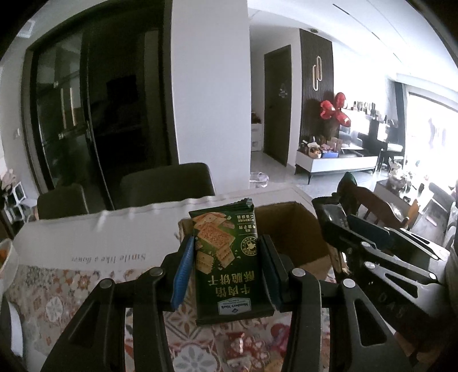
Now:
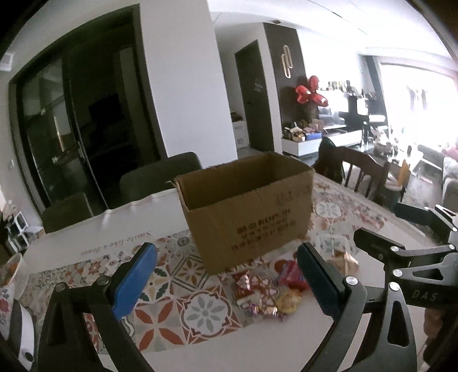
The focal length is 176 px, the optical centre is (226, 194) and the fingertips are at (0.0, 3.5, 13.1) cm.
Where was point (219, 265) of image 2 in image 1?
[215, 319]
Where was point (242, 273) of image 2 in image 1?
[237, 334]
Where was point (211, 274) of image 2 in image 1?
[205, 326]
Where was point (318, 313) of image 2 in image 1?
out of view
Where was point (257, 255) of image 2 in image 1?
[256, 316]
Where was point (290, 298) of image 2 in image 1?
[278, 367]
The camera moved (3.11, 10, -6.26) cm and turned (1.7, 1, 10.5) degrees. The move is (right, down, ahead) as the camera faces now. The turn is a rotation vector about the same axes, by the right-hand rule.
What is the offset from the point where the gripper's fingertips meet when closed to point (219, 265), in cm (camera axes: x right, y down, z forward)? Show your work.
In image 1: (215, 319)
Lens distortion: too large to triangulate
Depth: about 29.8 cm
Right of the camera: about -1.2 cm
Down from the camera: about 12.7 cm
From the fingertips = (right, down, depth) - fingertips = (-1.2, 12.7, 29.8) - (0.0, 3.5, 13.1) = (-1.2, 9.2, 16.7) cm
Would the fingertips close on that exact spot? no
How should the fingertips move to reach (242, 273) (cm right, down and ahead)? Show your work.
In image 1: (237, 334)
Lens distortion: too large to triangulate
Depth: about 28.3 cm
Right of the camera: about 2.7 cm
Down from the camera: about 13.6 cm
From the fingertips = (right, down, depth) - fingertips = (2.7, 13.6, 28.3) - (0.0, 3.5, 13.1) = (2.7, 10.1, 15.2) cm
Would the fingertips close on that exact spot? no
